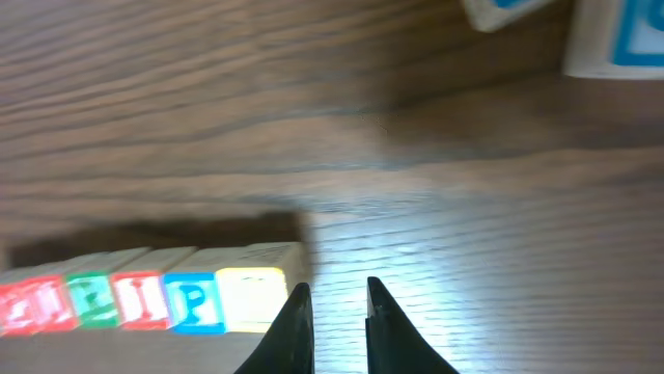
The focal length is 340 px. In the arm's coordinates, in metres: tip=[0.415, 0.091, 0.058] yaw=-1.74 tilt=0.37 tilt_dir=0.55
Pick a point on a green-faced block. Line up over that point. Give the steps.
Green-faced block: at (90, 291)
Spot straight below the gripper: (364, 239)
Gap right in the image ≈ -0.133 m
Gap up in the image ≈ -0.030 m
Image right, in the arm's axes = (cos(yaw), sin(yaw)) = (cos(-1.74), sin(-1.74)) = (-0.168, -0.986)
Image up, in the arm's axes = (-sin(yaw), cos(yaw)) = (0.986, -0.168)
Move = gap right × image right + gap up × image up = -0.133 × (-0.168, -0.986) + (-0.030) × (0.986, -0.168) = (-0.007, 0.136) m
Target = tip + move = (0.415, 0.091) + (-0.007, 0.136) = (0.408, 0.227) m
Length of the move = √((-0.007)² + 0.136²) = 0.136 m
Lined up before the move (within 0.02 m)? 0.136 ≥ 0.02, so no
